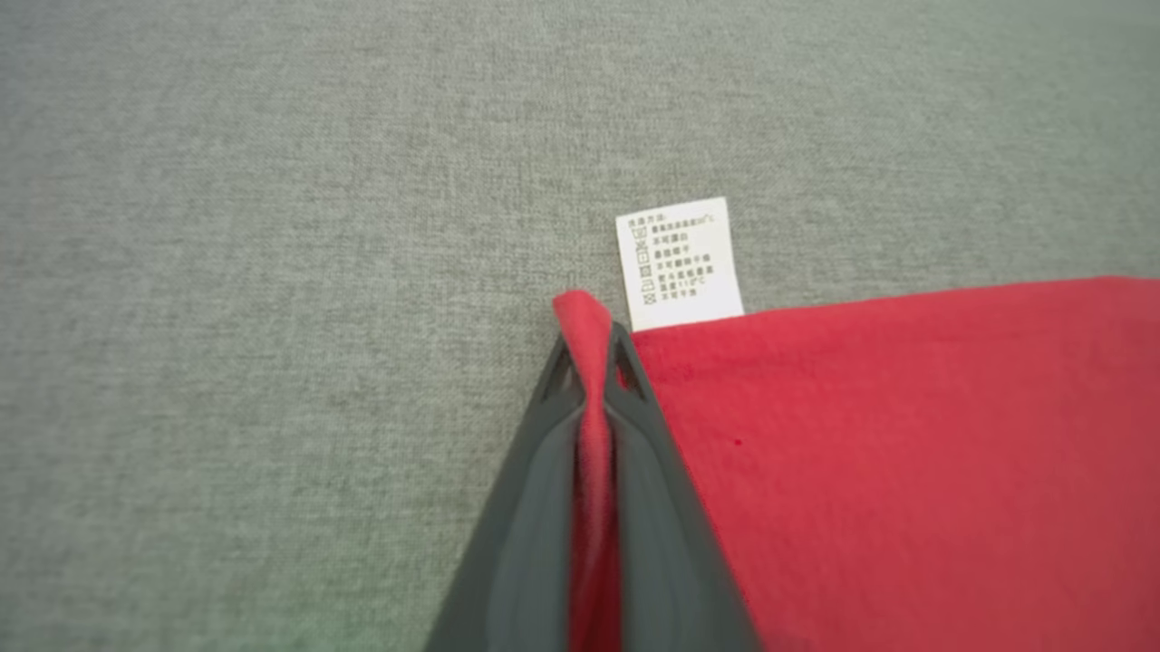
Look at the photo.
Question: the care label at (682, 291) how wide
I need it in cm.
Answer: Maybe 2.5 centimeters.

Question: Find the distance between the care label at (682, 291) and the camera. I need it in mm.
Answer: 97 millimeters, roughly.

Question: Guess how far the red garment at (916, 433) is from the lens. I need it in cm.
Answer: It's 9.1 centimeters away.

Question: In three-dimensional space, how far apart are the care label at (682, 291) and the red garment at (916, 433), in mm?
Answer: Just about 58 millimeters.

